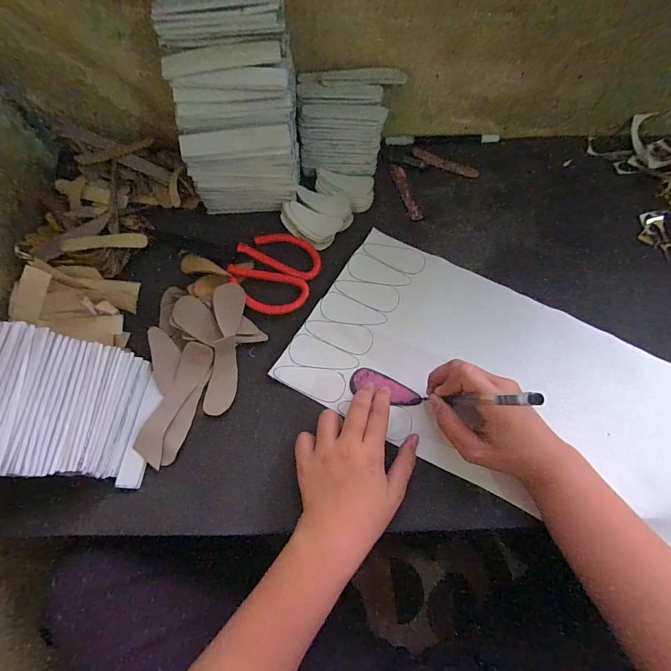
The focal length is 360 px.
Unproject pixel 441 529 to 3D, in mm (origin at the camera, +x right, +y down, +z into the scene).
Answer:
(137, 252, 462)

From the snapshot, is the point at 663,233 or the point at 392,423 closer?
the point at 392,423

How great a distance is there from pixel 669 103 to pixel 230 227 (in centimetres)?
54.6

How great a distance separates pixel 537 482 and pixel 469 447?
0.186ft

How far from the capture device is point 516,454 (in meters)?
0.282

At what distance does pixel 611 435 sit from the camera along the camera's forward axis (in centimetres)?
33.5

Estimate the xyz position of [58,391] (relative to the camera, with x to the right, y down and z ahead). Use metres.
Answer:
(-0.225, 0.045, 0.287)

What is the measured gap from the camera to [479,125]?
449 mm

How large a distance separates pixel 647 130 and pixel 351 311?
0.450 meters

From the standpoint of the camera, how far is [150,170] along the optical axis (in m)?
0.421

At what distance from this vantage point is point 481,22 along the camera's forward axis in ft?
1.141

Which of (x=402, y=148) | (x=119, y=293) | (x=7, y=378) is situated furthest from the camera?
(x=402, y=148)

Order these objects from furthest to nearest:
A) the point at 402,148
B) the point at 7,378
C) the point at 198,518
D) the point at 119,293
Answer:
the point at 402,148 > the point at 119,293 > the point at 198,518 > the point at 7,378

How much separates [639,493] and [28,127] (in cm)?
75.3

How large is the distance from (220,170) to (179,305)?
0.485 feet

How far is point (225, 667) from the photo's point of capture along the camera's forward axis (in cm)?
25.2

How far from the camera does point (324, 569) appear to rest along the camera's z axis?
269 mm

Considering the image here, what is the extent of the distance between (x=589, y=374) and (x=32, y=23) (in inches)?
25.25

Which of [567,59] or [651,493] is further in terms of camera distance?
[567,59]

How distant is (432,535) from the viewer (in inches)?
18.18

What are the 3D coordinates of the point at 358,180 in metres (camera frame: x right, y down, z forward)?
(0.027, -0.189, 0.431)

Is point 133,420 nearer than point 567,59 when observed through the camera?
Yes

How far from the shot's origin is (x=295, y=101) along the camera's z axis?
37.4 centimetres
